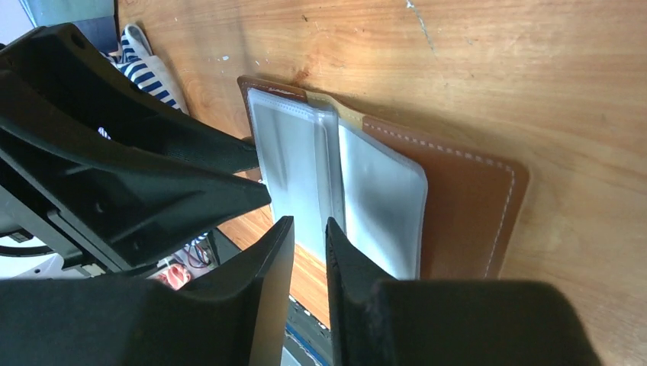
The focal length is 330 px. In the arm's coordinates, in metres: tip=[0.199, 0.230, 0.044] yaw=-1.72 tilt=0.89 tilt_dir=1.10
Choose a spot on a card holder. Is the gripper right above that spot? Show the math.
Card holder: at (477, 181)
Where the gripper would land: (337, 207)
Gap right in the image: about 0.055 m
Gap up in the image: about 0.042 m
Image right, in the arm's axes = (cos(yaw), sin(yaw)) = (cos(-1.72), sin(-1.72)) = (-0.149, -0.989)
Image up, in the arm's axes = (-sin(yaw), cos(yaw)) = (0.989, -0.149)
Move = gap right * image right + gap up * image up = 0.055 * (-0.149, -0.989) + 0.042 * (0.989, -0.149) = (0.033, -0.061) m
New position = tip + move = (0.199, 0.230) + (0.033, -0.061) = (0.232, 0.169) m
Distance to move = sqrt(0.033^2 + (-0.061)^2) = 0.069 m
Lined up (within 0.02 m)? 0.069 >= 0.02, so no
